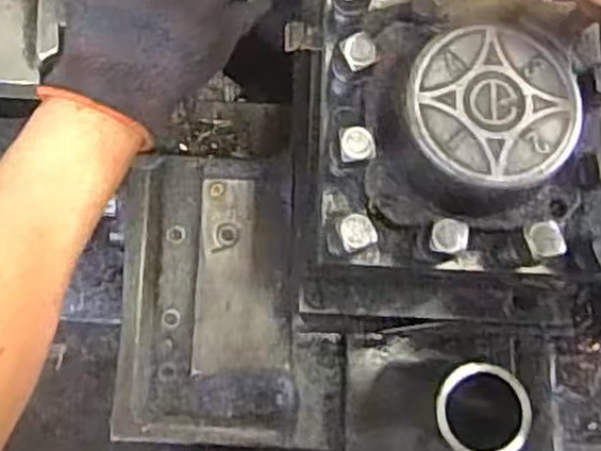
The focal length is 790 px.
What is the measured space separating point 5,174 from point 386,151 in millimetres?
191

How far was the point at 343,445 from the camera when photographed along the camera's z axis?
554 mm

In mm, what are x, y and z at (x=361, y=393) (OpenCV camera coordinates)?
(39, 110, 551)

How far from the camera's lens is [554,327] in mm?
551

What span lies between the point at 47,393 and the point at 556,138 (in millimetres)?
1161

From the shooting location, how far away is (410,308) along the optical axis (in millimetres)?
512

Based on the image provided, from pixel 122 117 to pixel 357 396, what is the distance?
10.12 inches

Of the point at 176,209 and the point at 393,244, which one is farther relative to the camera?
the point at 176,209

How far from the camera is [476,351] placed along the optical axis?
1.857 ft

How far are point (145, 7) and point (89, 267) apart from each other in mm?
315

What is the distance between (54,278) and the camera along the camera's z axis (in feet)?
1.248

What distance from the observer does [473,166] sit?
1.222 ft

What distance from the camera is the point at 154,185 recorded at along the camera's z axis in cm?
58.3

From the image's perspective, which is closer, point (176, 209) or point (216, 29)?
point (216, 29)

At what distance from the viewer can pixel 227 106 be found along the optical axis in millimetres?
626

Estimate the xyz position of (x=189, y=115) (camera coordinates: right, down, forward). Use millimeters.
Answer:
(-88, -88, 616)

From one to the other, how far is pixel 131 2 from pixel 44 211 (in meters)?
0.117

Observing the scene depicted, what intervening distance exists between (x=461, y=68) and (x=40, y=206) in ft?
0.702

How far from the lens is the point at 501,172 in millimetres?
372

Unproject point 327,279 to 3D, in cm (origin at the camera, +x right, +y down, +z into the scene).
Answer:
(1.6, 3.2, 50.3)
